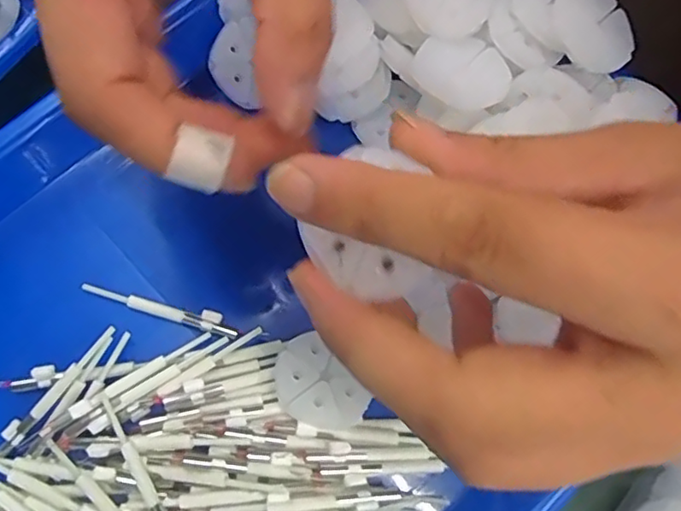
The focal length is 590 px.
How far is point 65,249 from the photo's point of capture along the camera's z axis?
9.63 inches

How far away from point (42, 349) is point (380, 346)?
157 mm

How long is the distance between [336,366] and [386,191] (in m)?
0.12

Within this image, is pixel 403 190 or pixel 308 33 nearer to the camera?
pixel 403 190

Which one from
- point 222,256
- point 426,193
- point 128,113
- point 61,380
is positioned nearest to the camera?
point 426,193

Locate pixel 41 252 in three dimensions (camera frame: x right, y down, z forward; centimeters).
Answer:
(-12.7, -0.1, 24.3)

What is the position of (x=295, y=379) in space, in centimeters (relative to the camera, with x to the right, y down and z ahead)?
(-1.7, 4.7, 22.4)

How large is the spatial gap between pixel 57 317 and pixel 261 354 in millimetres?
85

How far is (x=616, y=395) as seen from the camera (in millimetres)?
125

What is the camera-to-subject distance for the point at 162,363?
227mm

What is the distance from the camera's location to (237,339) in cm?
23.2

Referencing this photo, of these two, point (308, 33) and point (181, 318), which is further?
point (181, 318)

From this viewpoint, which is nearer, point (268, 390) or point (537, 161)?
point (537, 161)

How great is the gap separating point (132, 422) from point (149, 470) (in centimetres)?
2.1

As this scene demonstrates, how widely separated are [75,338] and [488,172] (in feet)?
0.57

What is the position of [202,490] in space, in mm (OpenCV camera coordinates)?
(-49, 84, 208)

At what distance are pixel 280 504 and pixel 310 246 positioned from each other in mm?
104

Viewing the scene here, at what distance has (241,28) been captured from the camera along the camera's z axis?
10.10 inches

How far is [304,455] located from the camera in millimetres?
216

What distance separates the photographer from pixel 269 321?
0.781 feet

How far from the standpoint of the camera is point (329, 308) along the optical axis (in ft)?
0.49

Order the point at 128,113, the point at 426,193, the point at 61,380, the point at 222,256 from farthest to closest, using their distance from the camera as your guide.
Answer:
the point at 222,256
the point at 61,380
the point at 128,113
the point at 426,193

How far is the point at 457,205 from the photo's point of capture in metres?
0.12
